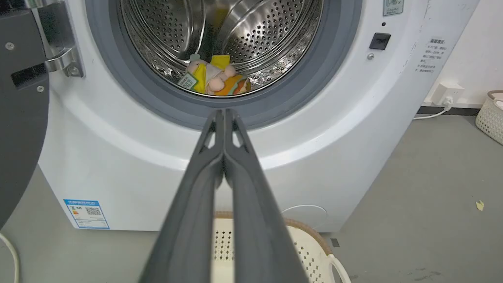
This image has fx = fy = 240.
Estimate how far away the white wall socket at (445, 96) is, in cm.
101.5
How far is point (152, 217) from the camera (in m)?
0.512
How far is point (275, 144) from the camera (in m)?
0.422
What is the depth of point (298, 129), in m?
0.405
